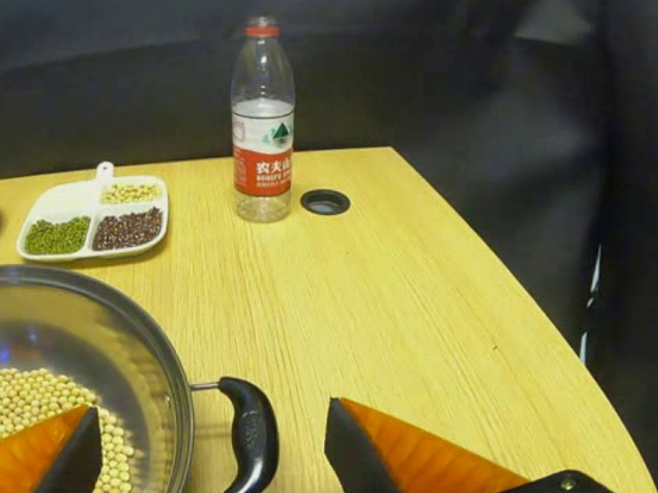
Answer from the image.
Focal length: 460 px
Operator: Report the depth value at point (291,11). In inches, please. Leave out the unit.
Robot: 19
Operator: Which one is more in the foreground, point (555,307) or point (391,264)?
Robot: point (391,264)
Operator: Which is farther away in this picture, point (355,106) or point (243,314)?
Robot: point (355,106)
Operator: How distant is point (243,314) from point (291,11)? In inches, please. Leave out the unit.
Robot: 16
Operator: what is distance of point (555,137) to the camera
In inches, please. Leave out the unit.
Robot: 24
Operator: What distance separates point (555,307) from point (303,215)? In inches, please. Leave out the unit.
Robot: 22
Operator: From where this photo was taken, how far away is point (303,215)? In inches, please. Leave out the unit.
Robot: 18
Operator: Measure point (555,137) to point (355,106), straight line. In inches, please. Leave out the unit.
Robot: 13
